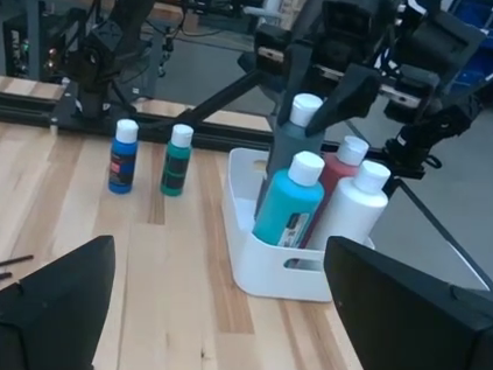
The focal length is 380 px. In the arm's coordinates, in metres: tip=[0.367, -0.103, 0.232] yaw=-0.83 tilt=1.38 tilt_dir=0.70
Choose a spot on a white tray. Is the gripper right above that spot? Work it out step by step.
White tray: at (267, 271)
Going straight down, the gripper lands: below the picture
Gap right in the picture ≈ 0.102 m
Gap up in the picture ≈ 0.206 m
Picture right, in the arm's axes = (cos(yaw), sin(yaw)) = (cos(-0.83), sin(-0.83)) = (0.675, -0.738)
Picture up, in the arm's axes = (-sin(yaw), cos(yaw)) = (0.738, 0.675)
Move = gap right × picture right + gap up × picture up = 0.102 × (0.675, -0.738) + 0.206 × (0.738, 0.675) = (0.221, 0.064) m
Goal = tip + move = (0.367, -0.103) + (0.221, 0.064) = (0.588, -0.039) m
Distance to move = √(0.221² + 0.064²) = 0.230 m
Lined up (within 0.02 m)? 0.230 ≥ 0.02, so no
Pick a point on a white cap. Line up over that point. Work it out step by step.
White cap: at (307, 109)
Going straight down, the gripper lands: below the picture
Gap right in the picture ≈ 0.103 m
Gap up in the picture ≈ 0.255 m
Picture right, in the arm's axes = (cos(yaw), sin(yaw)) = (cos(-0.83), sin(-0.83)) = (0.675, -0.738)
Picture up, in the arm's axes = (-sin(yaw), cos(yaw)) = (0.738, 0.675)
Move = gap right × picture right + gap up × picture up = 0.103 × (0.675, -0.738) + 0.255 × (0.738, 0.675) = (0.258, 0.096) m
Goal = tip + move = (0.367, -0.103) + (0.258, 0.096) = (0.625, -0.007) m
Distance to move = √(0.258² + 0.096²) = 0.275 m
Lined up already (within 0.02 m)? 0.275 ≥ 0.02, so no
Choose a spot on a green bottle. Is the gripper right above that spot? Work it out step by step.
Green bottle: at (177, 162)
Going straight down, the gripper lands: below the picture
Gap right in the picture ≈ -0.001 m
Gap up in the picture ≈ 0.371 m
Picture right, in the arm's axes = (cos(yaw), sin(yaw)) = (cos(-0.83), sin(-0.83)) = (0.675, -0.738)
Picture up, in the arm's axes = (-sin(yaw), cos(yaw)) = (0.738, 0.675)
Move = gap right × picture right + gap up × picture up = -0.001 × (0.675, -0.738) + 0.371 × (0.738, 0.675) = (0.273, 0.251) m
Goal = tip + move = (0.367, -0.103) + (0.273, 0.251) = (0.640, 0.148) m
Distance to move = √(0.273² + 0.251²) = 0.371 m
Lined up (within 0.02 m)? 0.371 ≥ 0.02, so no
